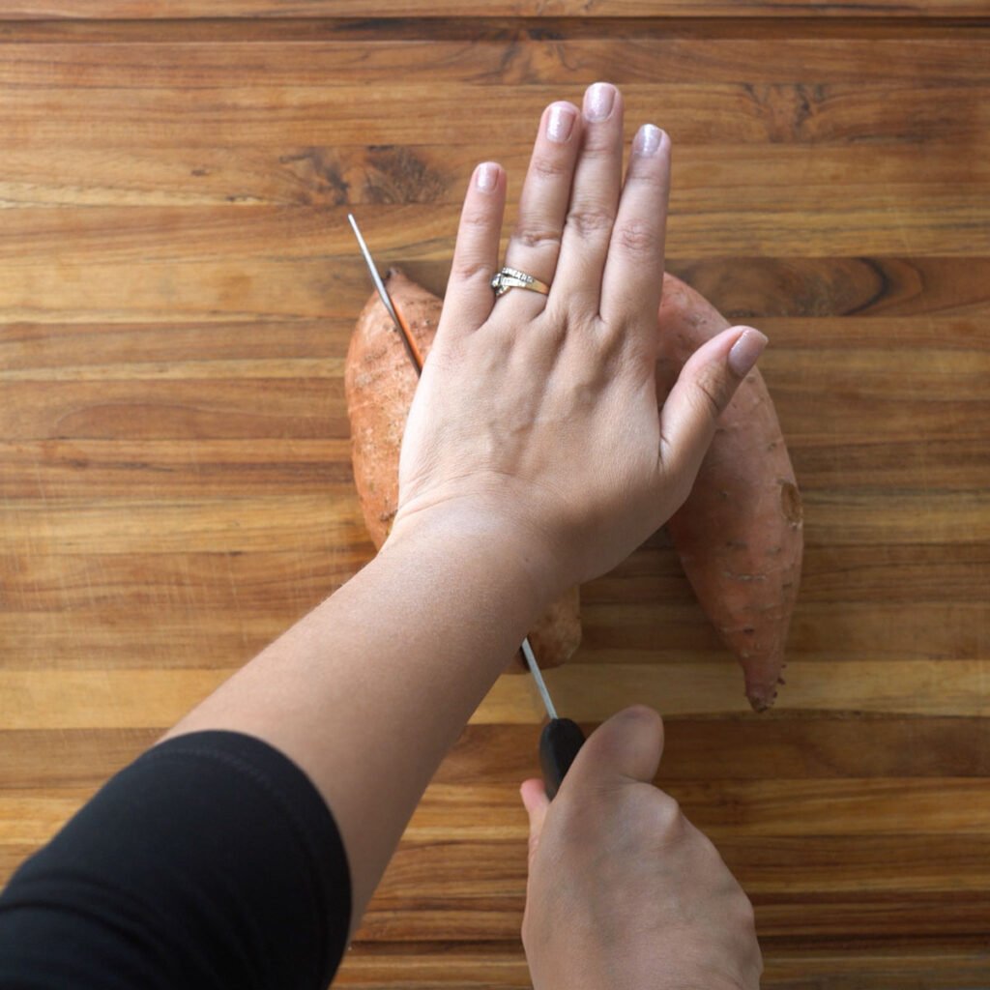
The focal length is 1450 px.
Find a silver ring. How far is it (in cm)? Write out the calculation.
Pixel: (516, 282)
Edge pixels: (492, 279), (549, 287)
Span in the image = √((549 − 492)² + (287 − 279)²) = 58 px
Physical span ≈ 2.2 cm
Depth = focal length × physical span / span in the image = 1450 × 2.2 / 58 = 55.0 cm
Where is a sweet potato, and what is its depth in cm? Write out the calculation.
Pixel: (737, 507)
Edge pixels: (689, 287), (772, 700)
Span in the image = √((772 − 689)² + (700 − 287)²) = 421 px
Physical span ≈ 16.1 cm
Depth = focal length × physical span / span in the image = 1450 × 16.1 / 421 = 55.5 cm
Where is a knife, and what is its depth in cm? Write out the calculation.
Pixel: (558, 728)
Edge pixels: (352, 213), (566, 771)
Span in the image = √((566 − 352)² + (771 − 213)²) = 598 px
Physical span ≈ 23.1 cm
Depth = focal length × physical span / span in the image = 1450 × 23.1 / 598 = 56.0 cm
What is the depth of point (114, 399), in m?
0.600
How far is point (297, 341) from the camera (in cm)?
60.2
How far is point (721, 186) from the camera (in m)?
0.602
